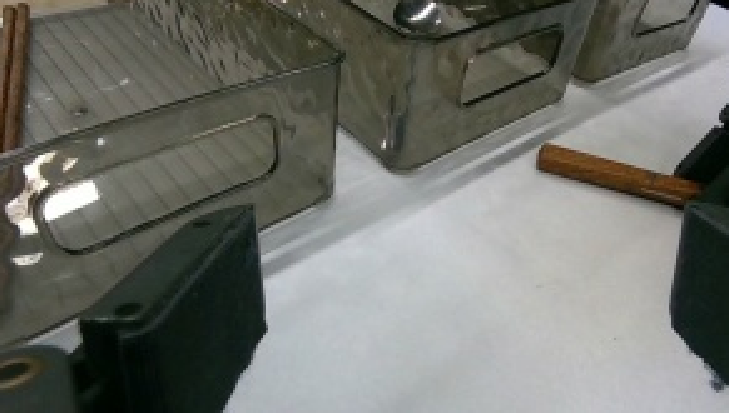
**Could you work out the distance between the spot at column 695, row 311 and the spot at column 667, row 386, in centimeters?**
14.6

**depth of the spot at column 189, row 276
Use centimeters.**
7.7

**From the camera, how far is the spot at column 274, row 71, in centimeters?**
27.2

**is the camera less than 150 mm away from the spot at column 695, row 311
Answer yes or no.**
Yes.

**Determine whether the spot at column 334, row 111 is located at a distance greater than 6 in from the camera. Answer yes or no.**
Yes.

